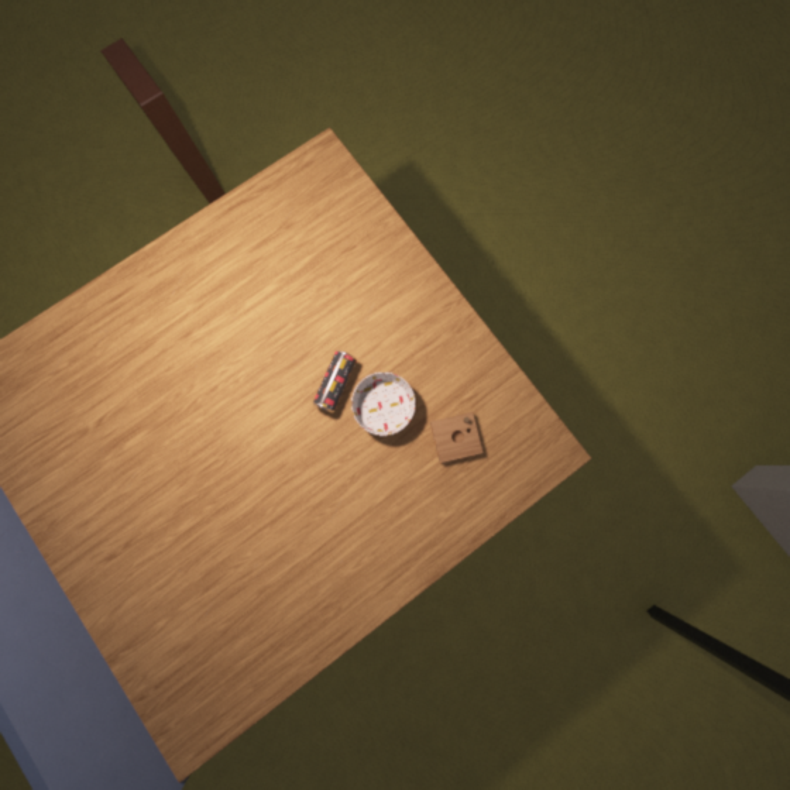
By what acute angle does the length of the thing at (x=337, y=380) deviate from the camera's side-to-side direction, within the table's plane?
67°.

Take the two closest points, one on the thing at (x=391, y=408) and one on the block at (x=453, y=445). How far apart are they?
1.8 inches.

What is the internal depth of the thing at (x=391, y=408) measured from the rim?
1.8 inches.

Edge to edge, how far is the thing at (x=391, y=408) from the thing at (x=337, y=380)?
1.1 inches.

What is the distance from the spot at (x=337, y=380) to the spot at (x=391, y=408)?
5.4 inches.

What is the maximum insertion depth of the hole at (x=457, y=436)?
0.6 inches.

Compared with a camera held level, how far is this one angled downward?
82°.

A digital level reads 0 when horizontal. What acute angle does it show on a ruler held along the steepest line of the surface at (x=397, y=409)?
0°.

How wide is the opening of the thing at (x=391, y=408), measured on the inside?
5.3 inches.

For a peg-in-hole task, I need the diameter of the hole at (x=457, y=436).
1.1 inches.

